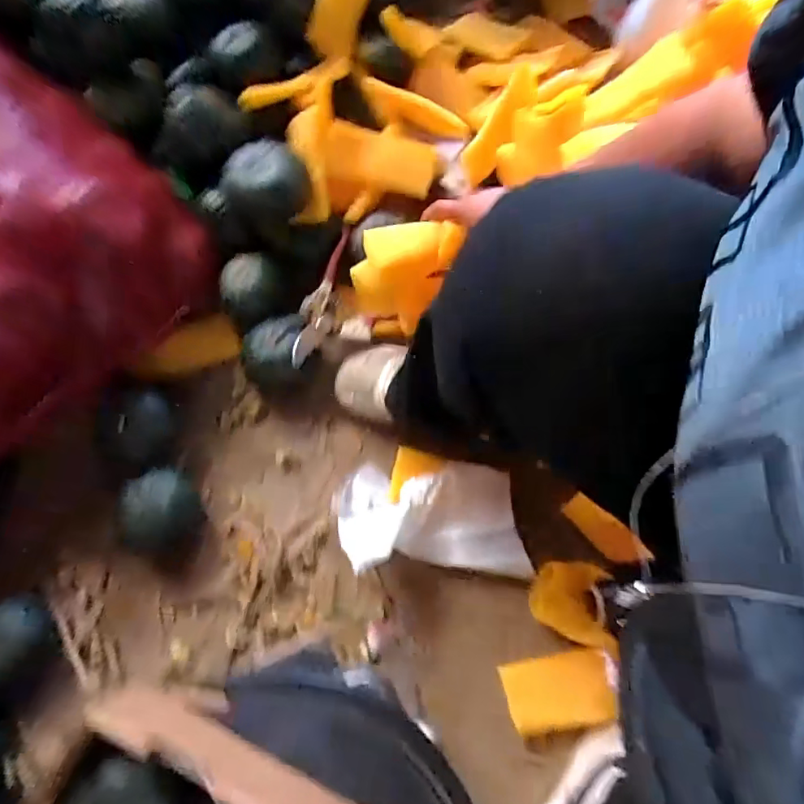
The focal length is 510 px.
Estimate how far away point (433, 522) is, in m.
0.557
